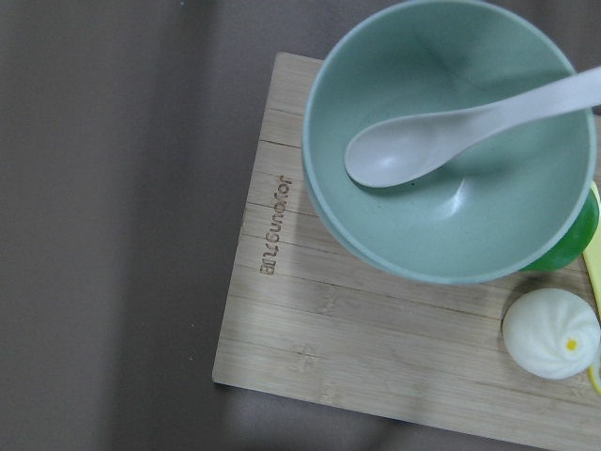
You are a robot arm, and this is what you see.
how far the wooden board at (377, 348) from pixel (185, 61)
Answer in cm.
About 25 cm
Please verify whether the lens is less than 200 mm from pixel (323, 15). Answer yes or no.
No
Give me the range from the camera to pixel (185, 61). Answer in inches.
About 13 in
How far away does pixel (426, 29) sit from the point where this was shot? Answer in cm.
About 22 cm
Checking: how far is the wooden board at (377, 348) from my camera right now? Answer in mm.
About 308 mm
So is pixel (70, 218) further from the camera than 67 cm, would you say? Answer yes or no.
No
